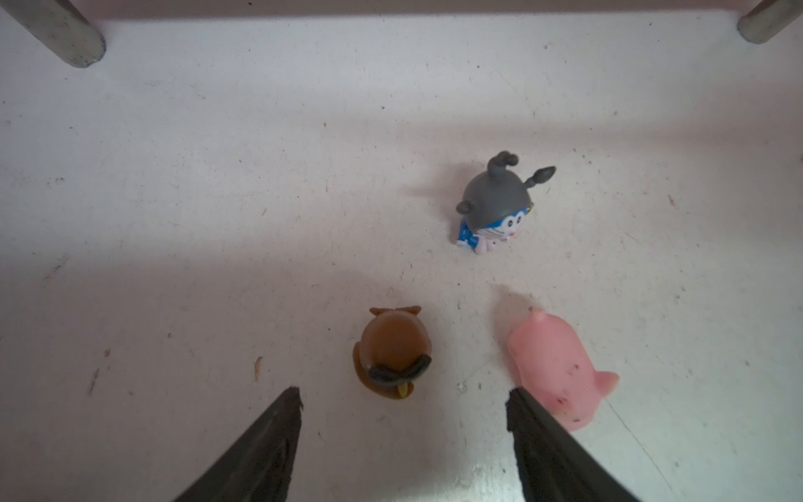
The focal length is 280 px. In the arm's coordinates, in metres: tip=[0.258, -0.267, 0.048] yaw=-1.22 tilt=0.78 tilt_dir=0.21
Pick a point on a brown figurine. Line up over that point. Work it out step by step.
Brown figurine: pixel (391, 352)
Where the gripper would land: (392, 387)
Gap right in the image: about -0.004 m
Gap up in the image: about 0.016 m
Image right, in the arm's axes = (cos(yaw), sin(yaw)) = (cos(-1.22), sin(-1.22)) = (0.344, -0.939)
Image up, in the arm's axes = (-sin(yaw), cos(yaw)) = (0.939, 0.344)
Move = gap right * image right + gap up * image up = -0.004 * (0.344, -0.939) + 0.016 * (0.939, 0.344) = (0.014, 0.009) m
Target = tip + move = (0.258, -0.267) + (0.014, 0.009) = (0.272, -0.258) m
Distance to move = sqrt(0.014^2 + 0.009^2) = 0.017 m
Already lined up (within 0.02 m)? 0.017 < 0.02, so yes
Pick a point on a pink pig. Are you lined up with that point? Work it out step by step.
Pink pig: pixel (561, 379)
Where the gripper would land: (392, 387)
Gap right in the image: about 0.067 m
Gap up in the image: about 0.005 m
Image right, in the arm's axes = (cos(yaw), sin(yaw)) = (cos(-1.22), sin(-1.22)) = (0.344, -0.939)
Image up, in the arm's axes = (-sin(yaw), cos(yaw)) = (0.939, 0.344)
Move = gap right * image right + gap up * image up = 0.067 * (0.344, -0.939) + 0.005 * (0.939, 0.344) = (0.028, -0.061) m
Target = tip + move = (0.258, -0.267) + (0.028, -0.061) = (0.286, -0.328) m
Distance to move = sqrt(0.028^2 + (-0.061)^2) = 0.067 m
Lined up (within 0.02 m)? 0.067 >= 0.02, so no
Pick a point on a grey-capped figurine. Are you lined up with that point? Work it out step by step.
Grey-capped figurine: pixel (494, 206)
Where the gripper would land: (392, 387)
Gap right in the image: about 0.038 m
Gap up in the image: about 0.069 m
Image right, in the arm's axes = (cos(yaw), sin(yaw)) = (cos(-1.22), sin(-1.22)) = (0.344, -0.939)
Image up, in the arm's axes = (-sin(yaw), cos(yaw)) = (0.939, 0.344)
Move = gap right * image right + gap up * image up = 0.038 * (0.344, -0.939) + 0.069 * (0.939, 0.344) = (0.078, -0.012) m
Target = tip + move = (0.258, -0.267) + (0.078, -0.012) = (0.336, -0.279) m
Distance to move = sqrt(0.078^2 + (-0.012)^2) = 0.079 m
Lined up (within 0.02 m)? 0.079 >= 0.02, so no
